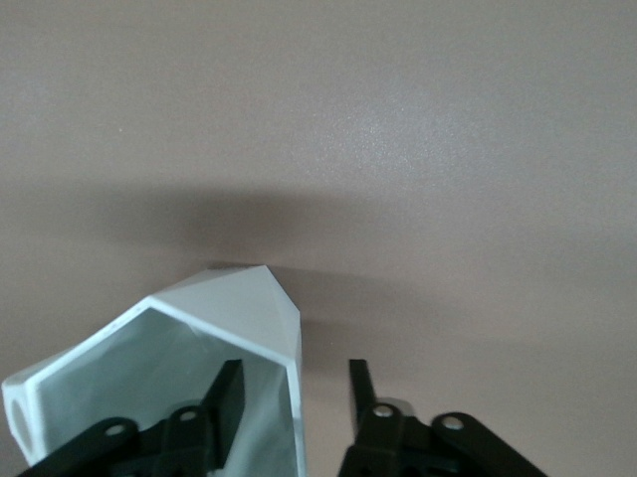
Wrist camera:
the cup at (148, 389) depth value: 15.4 centimeters
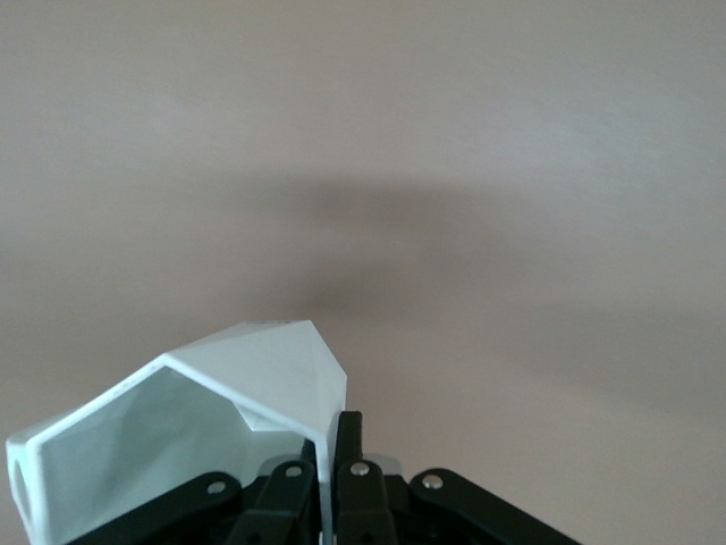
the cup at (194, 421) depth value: 17.8 centimeters
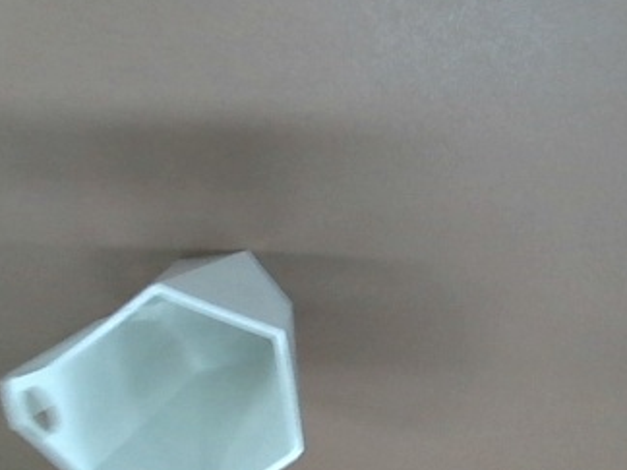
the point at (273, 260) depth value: 34.6 centimeters
